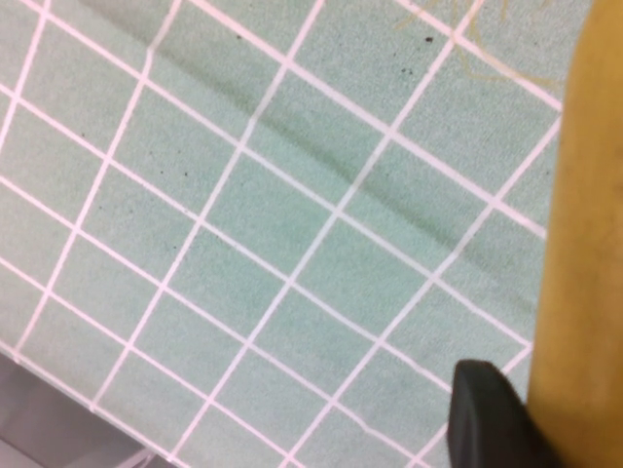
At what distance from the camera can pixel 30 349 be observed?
1.032 ft

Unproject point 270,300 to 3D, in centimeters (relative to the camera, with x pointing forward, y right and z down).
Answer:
(26.8, -1.8, 2.5)

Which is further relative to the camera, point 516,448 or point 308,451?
point 308,451

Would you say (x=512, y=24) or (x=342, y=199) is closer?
(x=512, y=24)

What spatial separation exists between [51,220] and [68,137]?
0.043 metres

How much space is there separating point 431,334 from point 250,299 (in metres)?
0.082

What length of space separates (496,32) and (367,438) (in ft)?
0.609

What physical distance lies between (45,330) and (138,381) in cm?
5.5

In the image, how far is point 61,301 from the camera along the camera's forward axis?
298 millimetres

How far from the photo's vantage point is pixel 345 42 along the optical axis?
221 mm

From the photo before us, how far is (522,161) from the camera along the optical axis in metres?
0.221

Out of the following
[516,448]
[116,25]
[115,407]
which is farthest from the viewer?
[115,407]

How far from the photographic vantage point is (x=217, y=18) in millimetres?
229

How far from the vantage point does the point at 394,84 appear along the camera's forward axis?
222 mm

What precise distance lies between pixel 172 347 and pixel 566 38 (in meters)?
0.215

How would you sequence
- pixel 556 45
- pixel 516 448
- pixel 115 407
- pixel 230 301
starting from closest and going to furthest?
pixel 516 448, pixel 556 45, pixel 230 301, pixel 115 407

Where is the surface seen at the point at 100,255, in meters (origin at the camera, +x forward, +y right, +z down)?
(0.282, -0.099, 0.004)

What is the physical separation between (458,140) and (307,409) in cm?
14.5

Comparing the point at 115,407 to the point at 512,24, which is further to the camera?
the point at 115,407

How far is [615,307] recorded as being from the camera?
79 mm

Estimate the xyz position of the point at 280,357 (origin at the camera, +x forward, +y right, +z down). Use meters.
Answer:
(0.278, -0.013, 0.052)

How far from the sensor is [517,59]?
0.688 feet

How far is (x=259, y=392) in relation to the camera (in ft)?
0.946
